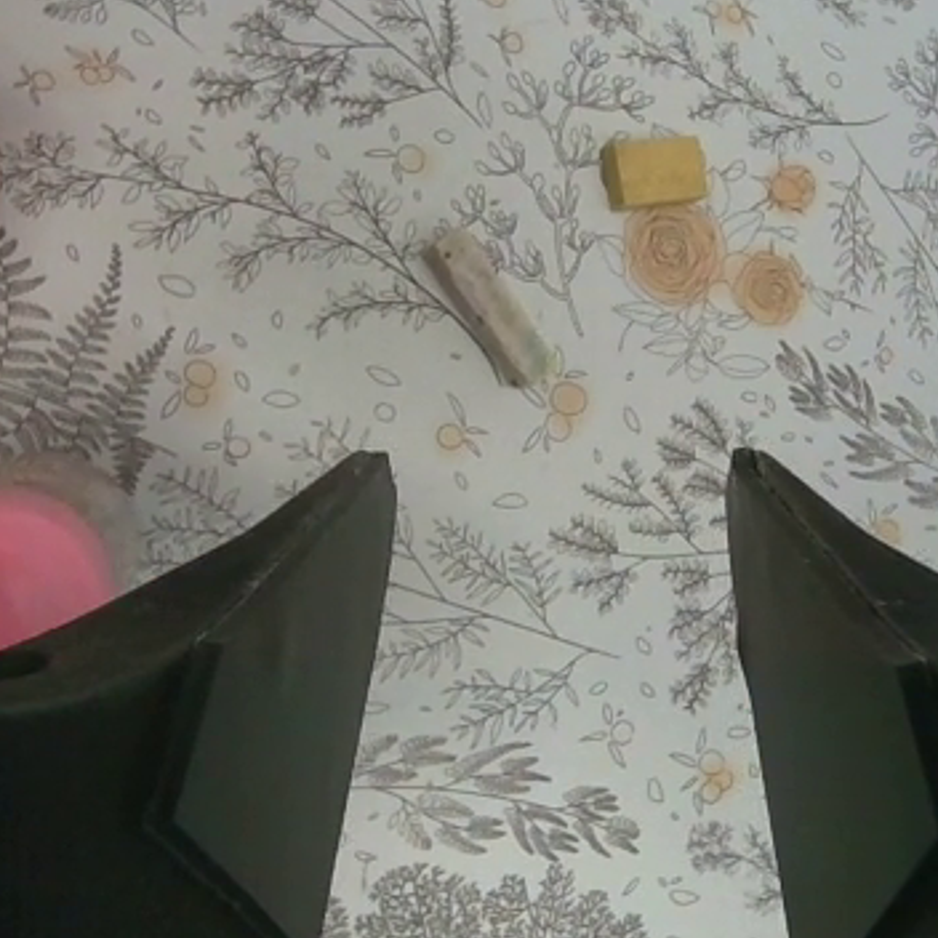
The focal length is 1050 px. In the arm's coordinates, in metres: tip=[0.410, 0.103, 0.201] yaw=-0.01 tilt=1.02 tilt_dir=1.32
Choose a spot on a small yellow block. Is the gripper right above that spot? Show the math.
Small yellow block: pixel (648, 171)
Going straight down, the gripper lands at: (344, 463)
Error right in the picture ≈ 0.096 m
Error up in the picture ≈ 0.098 m
Picture right, in the arm's axes = (cos(yaw), sin(yaw)) = (cos(-0.01), sin(-0.01)) = (1.000, -0.010)
Picture up, in the arm's axes = (-sin(yaw), cos(yaw)) = (0.010, 1.000)
Move = error right × picture right + error up × picture up = 0.096 × (1.000, -0.010) + 0.098 × (0.010, 1.000) = (0.097, 0.097) m
Target = tip + move = (0.410, 0.103) + (0.097, 0.097) = (0.507, 0.200) m
Distance to move = √(0.097² + 0.097²) = 0.137 m
Lined up (within 0.02 m)? 0.137 ≥ 0.02, so no
